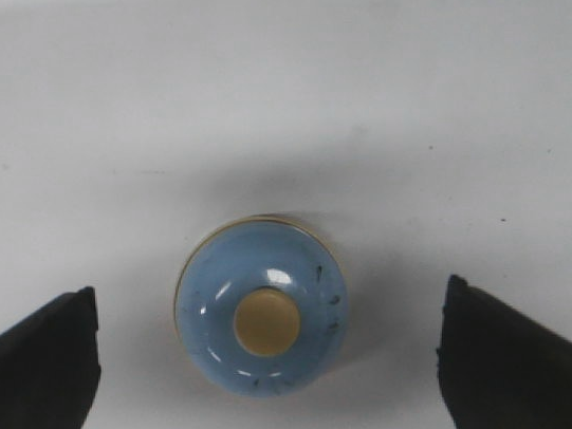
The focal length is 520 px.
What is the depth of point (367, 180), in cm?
20.4
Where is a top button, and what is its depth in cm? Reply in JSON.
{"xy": [265, 323], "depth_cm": 15.5}
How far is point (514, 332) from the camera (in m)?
0.084
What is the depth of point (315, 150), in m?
0.204
